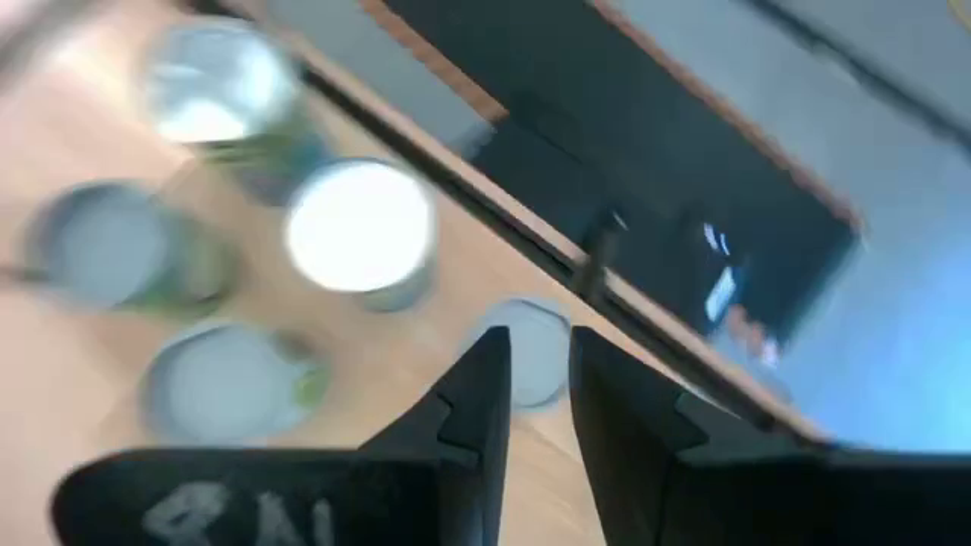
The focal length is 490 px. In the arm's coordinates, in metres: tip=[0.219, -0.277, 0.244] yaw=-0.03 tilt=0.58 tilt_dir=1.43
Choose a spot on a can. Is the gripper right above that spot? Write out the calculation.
Can: at (524, 372)
Spot straight below the gripper: (474, 372)
Error right in the picture ≈ 0.022 m
Error up in the picture ≈ 0.000 m
Picture right, in the arm's axes = (cos(yaw), sin(yaw)) = (cos(-0.03), sin(-0.03)) = (1.000, -0.030)
Picture up, in the arm's axes = (-sin(yaw), cos(yaw)) = (0.030, 1.000)
Move = error right × picture right + error up × picture up = 0.022 × (1.000, -0.030) + 0.000 × (0.030, 1.000) = (0.022, -0.001) m
Goal = tip + move = (0.219, -0.277) + (0.022, -0.001) = (0.241, -0.278) m
Length of the move = √(0.022² + (-0.001)²) = 0.022 m
Lined up (within 0.02 m)? 0.022 ≥ 0.02, so no
